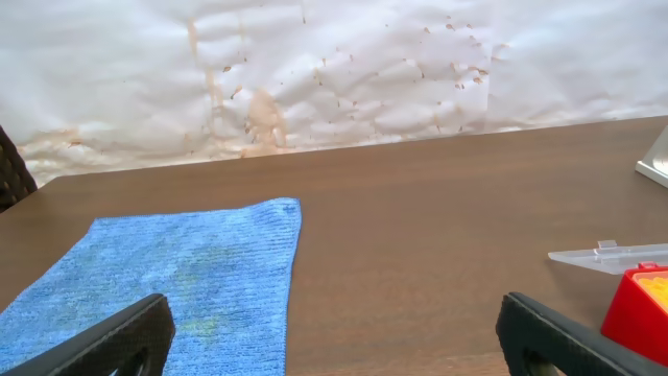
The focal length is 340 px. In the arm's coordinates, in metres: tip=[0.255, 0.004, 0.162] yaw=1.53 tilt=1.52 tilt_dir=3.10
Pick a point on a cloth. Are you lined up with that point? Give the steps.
Cloth: pixel (179, 282)
Where the gripper would land if lowered straight down: below the picture
Error right in the picture: about -0.180 m
Error up in the picture: about 0.180 m
Picture right, in the arm's axes = (cos(yaw), sin(yaw)) = (cos(1.53), sin(1.53)) = (0.041, 0.999)
Picture up, in the arm's axes = (-sin(yaw), cos(yaw)) = (-0.999, 0.041)
Move = error right * picture right + error up * picture up = -0.180 * (0.041, 0.999) + 0.180 * (-0.999, 0.041) = (-0.187, -0.172) m
New position = tip + move = (0.255, 0.004) + (-0.187, -0.172) = (0.068, -0.168) m
Length of the move = sqrt((-0.187)^2 + (-0.172)^2) = 0.254 m
Lined up (within 0.02 m)? 0.254 >= 0.02, so no
